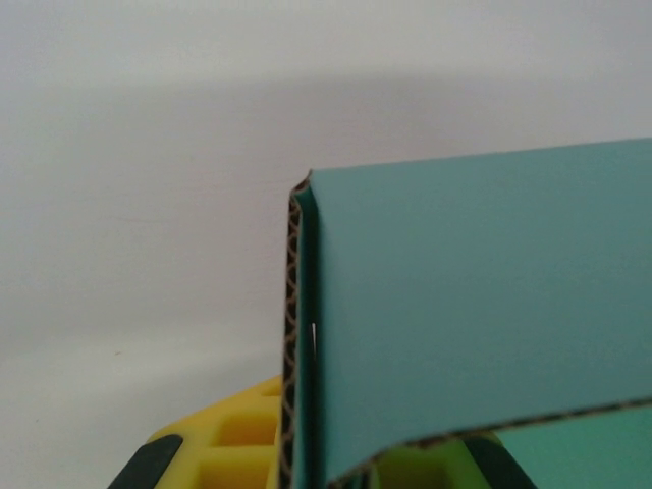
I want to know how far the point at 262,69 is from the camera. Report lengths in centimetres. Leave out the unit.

28.1

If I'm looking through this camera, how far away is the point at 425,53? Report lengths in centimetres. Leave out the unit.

32.2

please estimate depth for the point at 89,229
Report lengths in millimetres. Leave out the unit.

219

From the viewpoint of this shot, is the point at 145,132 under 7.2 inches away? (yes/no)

no

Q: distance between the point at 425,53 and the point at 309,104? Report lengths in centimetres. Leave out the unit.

11.6

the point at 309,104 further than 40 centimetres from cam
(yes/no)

no

